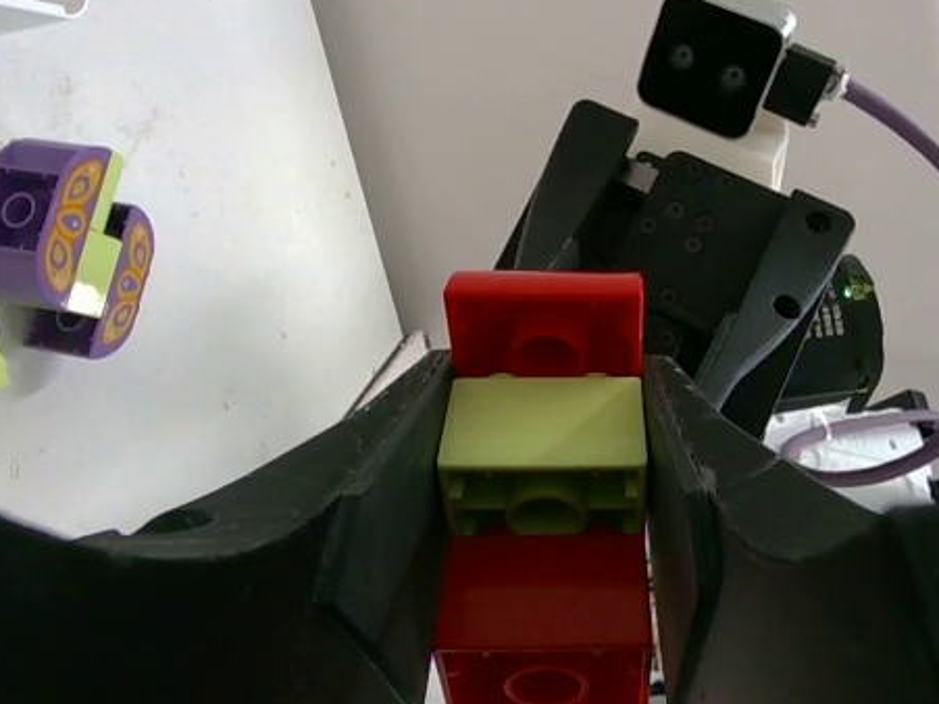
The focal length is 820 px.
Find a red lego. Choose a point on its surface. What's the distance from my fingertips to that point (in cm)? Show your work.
Where the fingertips would meet: at (561, 369), depth ≈ 14.9 cm
Red lego: at (517, 321), depth ≈ 13.5 cm
Ahead = object depth − fingertip depth = 13.5 − 14.9 = -1.4 cm
Right of the fingertips ≈ -0.7 cm
Down from the fingertips ≈ -0.9 cm
Straight-line distance = √(ahead² + right² + down²) = √((-1.4)² + (-0.7)² + (-0.9)²) = 1.8 cm
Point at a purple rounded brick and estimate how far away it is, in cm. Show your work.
Position in the image: (40, 194)
Edge pixels: (9, 298), (56, 144)
Apparent span = √((56 − 9)² + (298 − 144)²) = 161 px
Real span ≈ 5.8 cm
Depth = focal length × real span ÷ apparent span = 820 × 5.8 ÷ 161 = 29.5 cm
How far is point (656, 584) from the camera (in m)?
0.117
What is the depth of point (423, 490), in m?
0.108
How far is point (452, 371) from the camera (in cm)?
13.5
